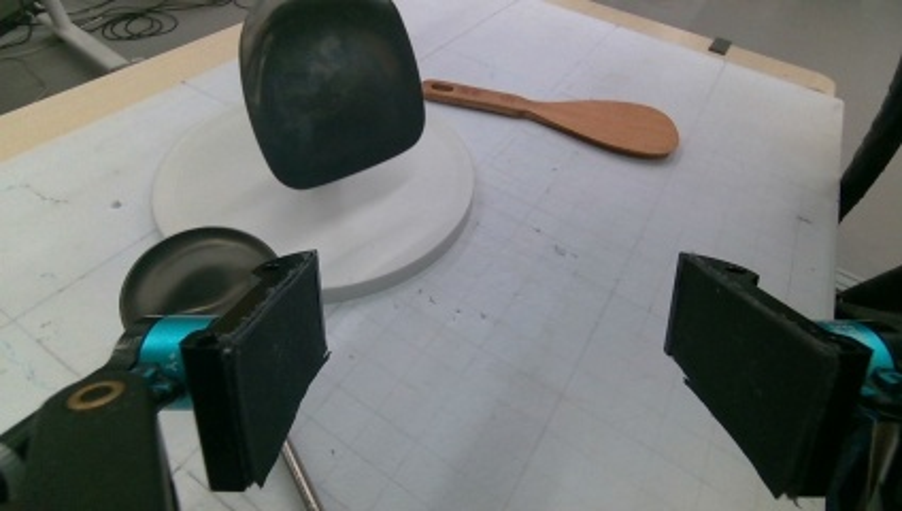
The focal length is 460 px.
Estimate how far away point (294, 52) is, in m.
0.204
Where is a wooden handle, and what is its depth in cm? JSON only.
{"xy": [449, 92], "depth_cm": 39.5}
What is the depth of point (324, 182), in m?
0.237
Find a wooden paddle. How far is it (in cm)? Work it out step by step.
Location: (630, 128)
Edge pixels: (442, 81), (677, 139)
Apparent size = √((677 − 442)² + (139 − 81)²) = 242 px
Physical size ≈ 20.5 cm
Depth = focal length × physical size / apparent size = 460 × 20.5 / 242 = 39.0 cm
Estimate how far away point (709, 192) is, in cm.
35.1
